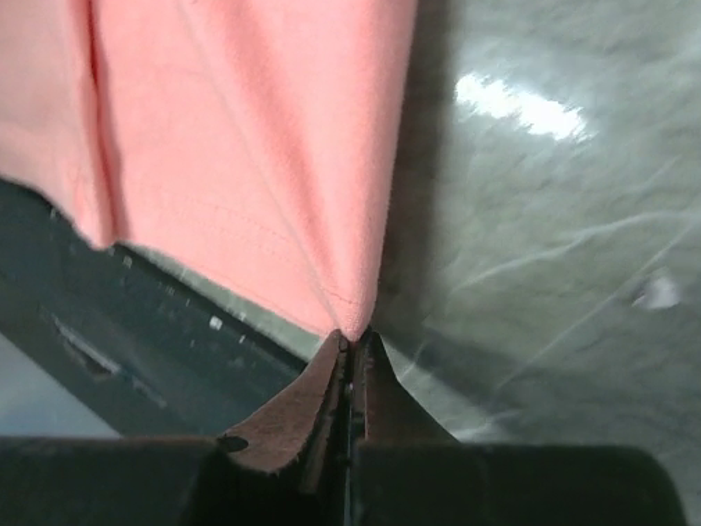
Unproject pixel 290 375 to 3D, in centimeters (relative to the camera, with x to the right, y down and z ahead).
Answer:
(-2.0, 3.9, 18.8)

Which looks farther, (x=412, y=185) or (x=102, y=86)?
(x=102, y=86)

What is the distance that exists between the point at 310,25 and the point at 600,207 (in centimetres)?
7.2

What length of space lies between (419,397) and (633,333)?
6.5cm

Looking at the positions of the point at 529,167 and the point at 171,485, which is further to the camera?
the point at 529,167

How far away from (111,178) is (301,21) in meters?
0.108

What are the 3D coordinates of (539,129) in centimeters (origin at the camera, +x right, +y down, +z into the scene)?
(3.8, -2.7, 10.9)

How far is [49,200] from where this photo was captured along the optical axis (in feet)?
0.809

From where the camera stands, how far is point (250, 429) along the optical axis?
0.269ft

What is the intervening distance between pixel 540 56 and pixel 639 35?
0.018m

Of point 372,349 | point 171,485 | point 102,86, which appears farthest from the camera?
point 102,86

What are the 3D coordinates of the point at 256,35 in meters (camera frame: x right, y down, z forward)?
(-0.022, -0.054, 0.130)

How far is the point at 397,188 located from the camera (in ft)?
0.445

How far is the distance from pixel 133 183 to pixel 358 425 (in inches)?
5.51

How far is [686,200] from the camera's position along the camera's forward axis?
3.85 inches

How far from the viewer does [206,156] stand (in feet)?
0.534

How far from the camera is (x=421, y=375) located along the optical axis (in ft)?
0.505

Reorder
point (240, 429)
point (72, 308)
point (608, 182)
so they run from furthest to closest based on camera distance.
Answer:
point (72, 308) > point (608, 182) > point (240, 429)

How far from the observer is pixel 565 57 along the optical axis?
10.2cm

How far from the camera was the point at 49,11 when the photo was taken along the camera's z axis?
18.4 cm

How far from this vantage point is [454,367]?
146 millimetres

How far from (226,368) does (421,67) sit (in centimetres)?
13.8

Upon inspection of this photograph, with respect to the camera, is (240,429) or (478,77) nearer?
(240,429)
